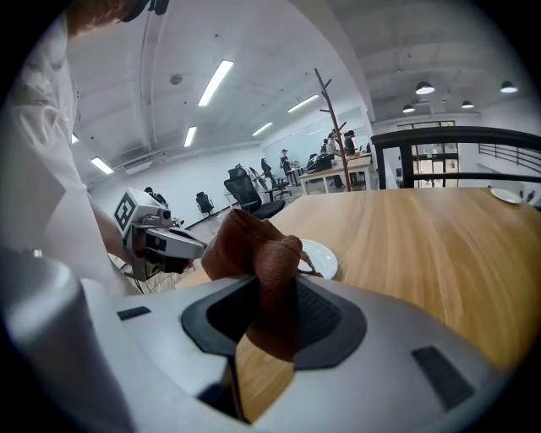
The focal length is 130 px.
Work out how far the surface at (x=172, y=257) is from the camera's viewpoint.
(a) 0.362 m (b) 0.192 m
(b) 0.192 m
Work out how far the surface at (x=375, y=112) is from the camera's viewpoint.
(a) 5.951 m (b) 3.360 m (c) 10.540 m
(b) 3.360 m
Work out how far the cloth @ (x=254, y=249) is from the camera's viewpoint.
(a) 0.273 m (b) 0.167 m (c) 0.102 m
(c) 0.102 m
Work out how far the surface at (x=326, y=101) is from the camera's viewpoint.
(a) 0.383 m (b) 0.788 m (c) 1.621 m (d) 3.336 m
(b) 0.788 m
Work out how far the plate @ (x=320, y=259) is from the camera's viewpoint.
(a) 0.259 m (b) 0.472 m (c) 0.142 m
(a) 0.259 m
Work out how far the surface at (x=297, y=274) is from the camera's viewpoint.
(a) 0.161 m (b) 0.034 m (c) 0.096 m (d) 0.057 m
(c) 0.096 m
